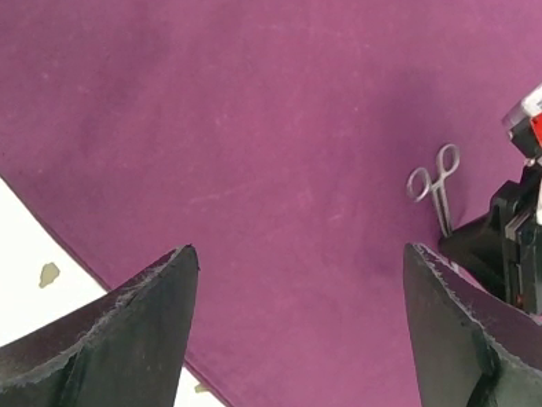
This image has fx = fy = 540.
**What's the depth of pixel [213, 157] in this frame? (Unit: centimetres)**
28.4 centimetres.

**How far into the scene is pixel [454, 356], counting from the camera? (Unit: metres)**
0.092 metres.

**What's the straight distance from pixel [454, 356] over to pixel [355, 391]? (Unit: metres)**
0.347 metres.

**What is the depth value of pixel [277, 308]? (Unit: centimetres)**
34.2 centimetres.

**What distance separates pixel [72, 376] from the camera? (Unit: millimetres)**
78 millimetres.

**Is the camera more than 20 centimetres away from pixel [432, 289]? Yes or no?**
No.

